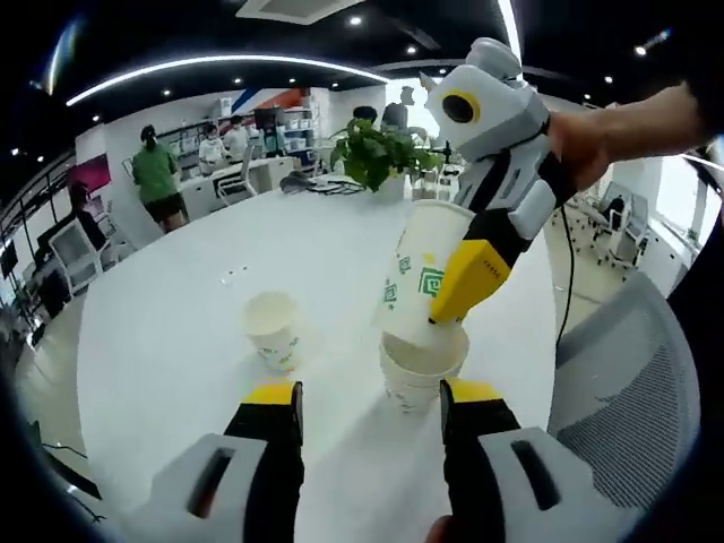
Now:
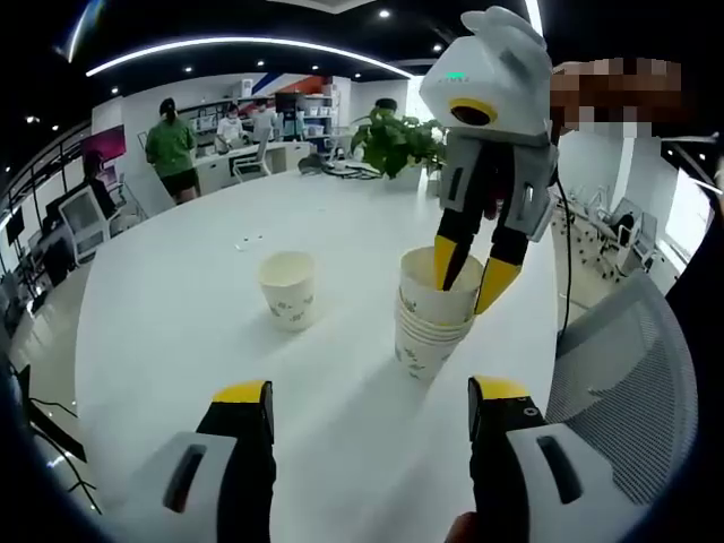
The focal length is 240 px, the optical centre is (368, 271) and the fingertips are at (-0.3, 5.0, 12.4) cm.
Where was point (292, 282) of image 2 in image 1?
[275, 330]
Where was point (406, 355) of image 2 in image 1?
[396, 397]
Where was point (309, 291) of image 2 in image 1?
[293, 334]
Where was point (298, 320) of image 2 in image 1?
[286, 362]
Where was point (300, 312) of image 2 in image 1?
[287, 355]
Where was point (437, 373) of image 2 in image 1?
[429, 407]
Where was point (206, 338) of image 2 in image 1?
[198, 383]
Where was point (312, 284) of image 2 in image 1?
[296, 326]
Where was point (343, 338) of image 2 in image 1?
[333, 377]
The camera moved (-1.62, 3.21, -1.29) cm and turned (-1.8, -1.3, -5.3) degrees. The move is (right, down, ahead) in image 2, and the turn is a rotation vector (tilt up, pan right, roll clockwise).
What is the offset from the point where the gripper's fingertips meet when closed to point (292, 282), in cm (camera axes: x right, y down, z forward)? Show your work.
Same point in image 1: (275, 330)
Lens distortion: too large to triangulate
Estimated depth: about 24.7 cm
Right of the camera: about -8.0 cm
Down from the camera: about 1.2 cm
Offset = (right, down, depth) - fingertips = (-8.0, 1.2, 24.7) - (-0.3, 5.0, 12.4) = (-7.7, -3.8, 12.3) cm
If I closed now, would that point be between the fingertips? no
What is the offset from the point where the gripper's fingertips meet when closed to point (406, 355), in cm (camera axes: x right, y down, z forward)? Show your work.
Same point in image 1: (396, 397)
Lens distortion: too large to triangulate
Estimated depth: about 21.7 cm
Right of the camera: about 3.7 cm
Down from the camera: about 8.1 cm
Offset = (right, down, depth) - fingertips = (3.7, 8.1, 21.7) - (-0.3, 5.0, 12.4) = (4.0, 3.1, 9.3) cm
If I closed now, would that point be between the fingertips? no
